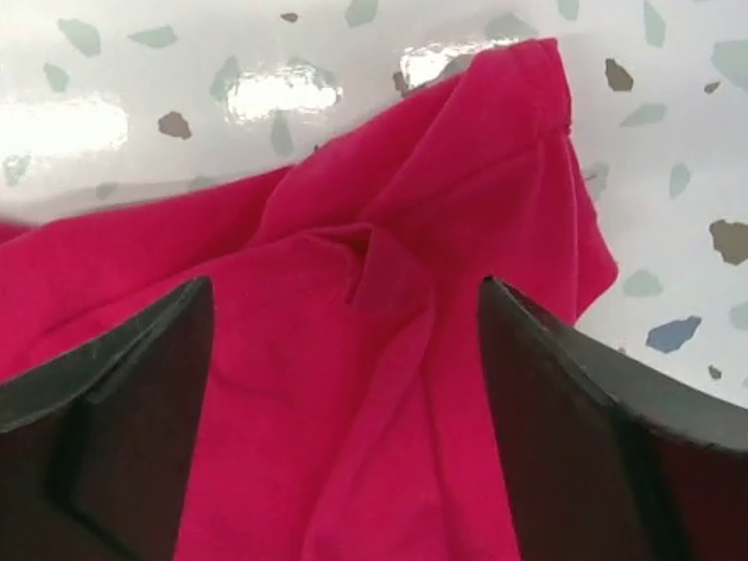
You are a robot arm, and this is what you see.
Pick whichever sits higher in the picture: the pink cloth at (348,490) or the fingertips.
The fingertips

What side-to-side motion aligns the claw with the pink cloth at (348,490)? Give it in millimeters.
Right 1 mm

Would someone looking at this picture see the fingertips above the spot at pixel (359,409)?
Yes

